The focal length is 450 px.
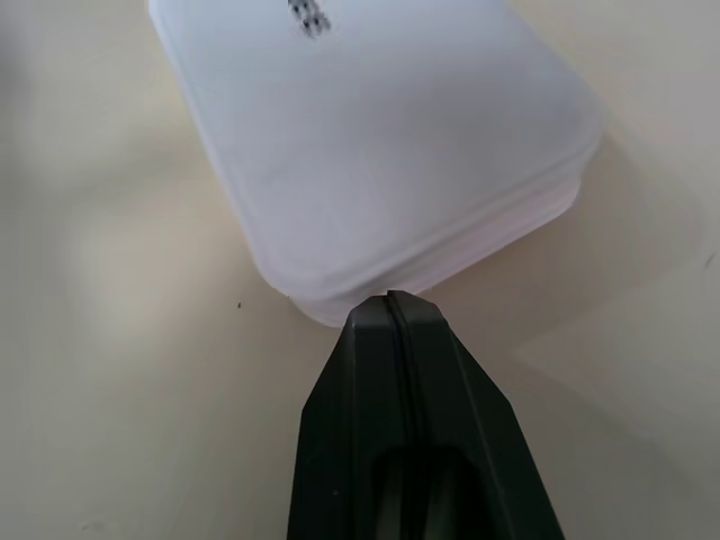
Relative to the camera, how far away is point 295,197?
3.88 inches

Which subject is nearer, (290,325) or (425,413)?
(425,413)

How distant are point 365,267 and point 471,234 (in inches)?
0.93

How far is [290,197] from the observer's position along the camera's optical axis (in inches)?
3.88

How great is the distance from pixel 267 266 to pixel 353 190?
2.4cm

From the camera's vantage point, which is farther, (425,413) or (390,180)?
(390,180)

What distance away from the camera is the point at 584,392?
0.311 feet

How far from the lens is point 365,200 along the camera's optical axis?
9.4cm

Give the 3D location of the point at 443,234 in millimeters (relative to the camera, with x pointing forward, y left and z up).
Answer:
(91, -18, 7)

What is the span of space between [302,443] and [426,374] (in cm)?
2.0

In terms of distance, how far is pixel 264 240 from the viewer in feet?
0.318

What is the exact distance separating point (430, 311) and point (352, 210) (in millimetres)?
28

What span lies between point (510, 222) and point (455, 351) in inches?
1.59

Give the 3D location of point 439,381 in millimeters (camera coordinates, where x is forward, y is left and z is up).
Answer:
(63, -12, -16)

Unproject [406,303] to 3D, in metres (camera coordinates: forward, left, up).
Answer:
(0.082, -0.010, -0.006)

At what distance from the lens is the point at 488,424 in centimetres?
6.0

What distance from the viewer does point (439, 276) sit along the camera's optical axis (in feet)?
0.314

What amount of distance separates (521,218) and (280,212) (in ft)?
0.174

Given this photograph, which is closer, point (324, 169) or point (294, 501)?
point (294, 501)

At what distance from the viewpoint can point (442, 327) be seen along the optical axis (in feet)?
0.239

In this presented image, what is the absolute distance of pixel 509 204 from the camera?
0.093m
